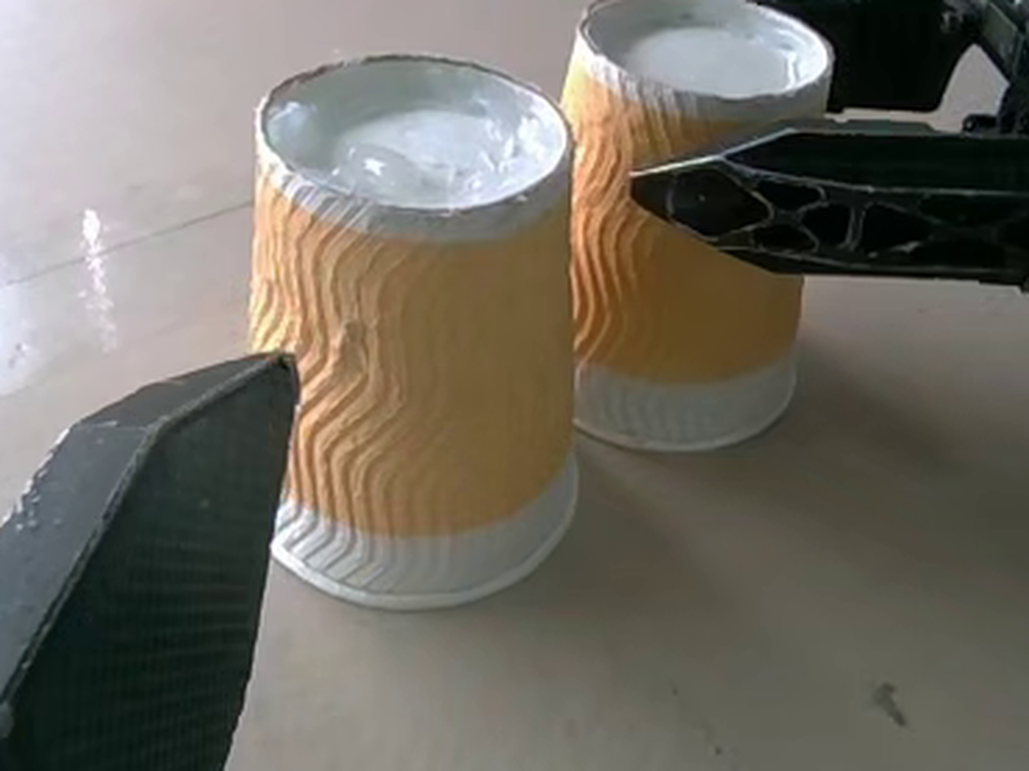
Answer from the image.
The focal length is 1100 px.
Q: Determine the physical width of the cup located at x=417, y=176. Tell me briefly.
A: About 2.2 in across.
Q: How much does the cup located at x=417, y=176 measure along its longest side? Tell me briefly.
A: Around 4.1 in, longest side.
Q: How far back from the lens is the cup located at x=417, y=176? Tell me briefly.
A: Depth: 7.4 in.
